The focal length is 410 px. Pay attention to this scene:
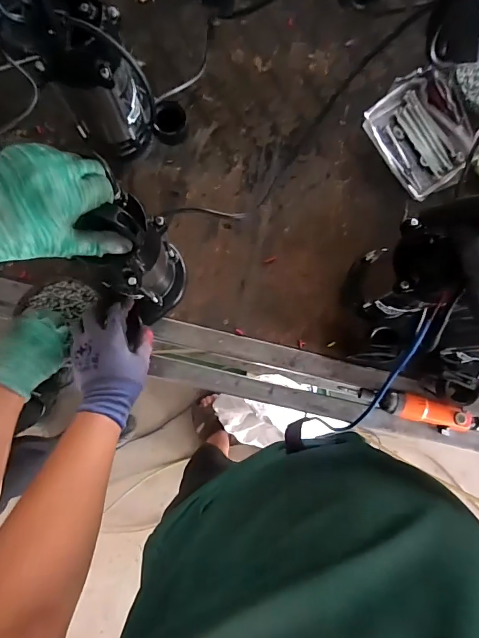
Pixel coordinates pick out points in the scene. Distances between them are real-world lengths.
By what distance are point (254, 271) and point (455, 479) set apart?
126.1cm

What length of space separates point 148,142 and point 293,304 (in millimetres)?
349

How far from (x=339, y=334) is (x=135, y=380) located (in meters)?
0.335

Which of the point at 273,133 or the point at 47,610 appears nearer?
the point at 47,610

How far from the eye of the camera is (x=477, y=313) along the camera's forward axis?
364 millimetres

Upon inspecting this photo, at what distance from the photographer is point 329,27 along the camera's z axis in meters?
0.741

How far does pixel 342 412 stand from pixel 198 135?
1.726 feet

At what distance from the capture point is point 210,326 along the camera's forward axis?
26.65 inches

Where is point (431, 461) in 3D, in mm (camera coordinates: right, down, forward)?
(719, 532, 1517)

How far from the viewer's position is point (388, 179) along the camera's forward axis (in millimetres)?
717

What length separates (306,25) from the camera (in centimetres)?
74.2

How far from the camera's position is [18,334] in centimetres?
53.9

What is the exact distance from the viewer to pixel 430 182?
0.709 meters

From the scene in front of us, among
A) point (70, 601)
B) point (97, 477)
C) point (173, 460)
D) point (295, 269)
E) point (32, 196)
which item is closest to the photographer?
point (32, 196)

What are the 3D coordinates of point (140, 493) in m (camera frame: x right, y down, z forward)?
(-0.334, 0.590, 1.372)

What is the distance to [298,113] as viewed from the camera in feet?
2.374

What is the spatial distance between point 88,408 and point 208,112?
0.537 m

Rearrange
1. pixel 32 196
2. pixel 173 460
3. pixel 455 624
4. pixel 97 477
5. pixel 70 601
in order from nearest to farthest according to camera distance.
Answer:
pixel 455 624, pixel 32 196, pixel 70 601, pixel 97 477, pixel 173 460

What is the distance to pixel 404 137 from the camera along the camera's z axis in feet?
2.356

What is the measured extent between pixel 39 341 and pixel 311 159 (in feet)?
1.726

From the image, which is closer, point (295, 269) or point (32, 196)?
point (32, 196)

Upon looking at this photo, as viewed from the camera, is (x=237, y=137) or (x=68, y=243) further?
(x=237, y=137)

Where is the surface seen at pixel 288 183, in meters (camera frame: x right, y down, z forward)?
(0.085, -0.235, 0.724)
